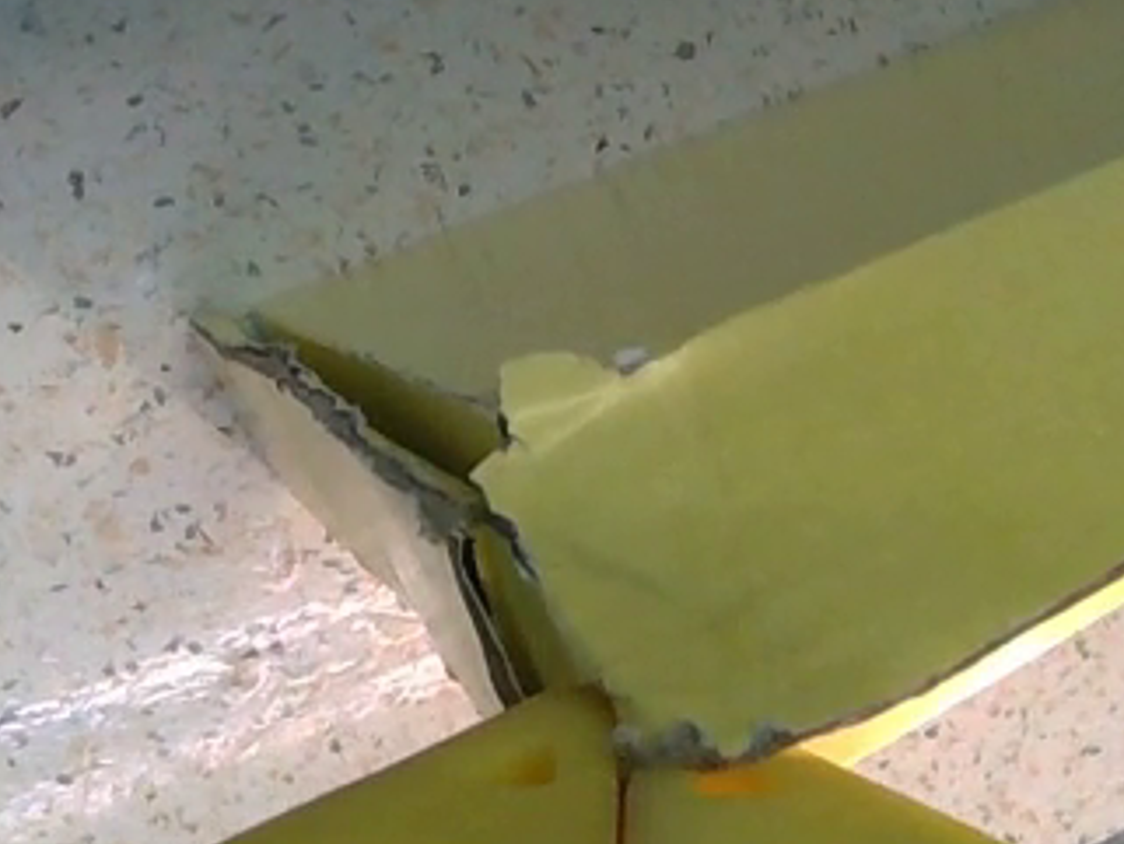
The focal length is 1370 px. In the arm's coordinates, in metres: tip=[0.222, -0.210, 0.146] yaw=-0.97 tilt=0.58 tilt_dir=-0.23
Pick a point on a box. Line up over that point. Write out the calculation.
Box: at (1059, 351)
Spot straight below the gripper: (274, 445)
Error right in the image ≈ 0.038 m
Error up in the image ≈ 0.027 m
Image right, in the arm's axes = (cos(yaw), sin(yaw)) = (cos(-0.97), sin(-0.97)) = (0.565, -0.825)
Image up, in the arm's axes = (-sin(yaw), cos(yaw)) = (0.825, 0.565)
Move = error right * image right + error up * image up = 0.038 * (0.565, -0.825) + 0.027 * (0.825, 0.565) = (0.044, -0.016) m
New position = tip + move = (0.222, -0.210) + (0.044, -0.016) = (0.266, -0.226) m
Length of the move = sqrt(0.044^2 + (-0.016)^2) = 0.047 m
Lined up to begin with (within 0.02 m)? 0.047 >= 0.02, so no
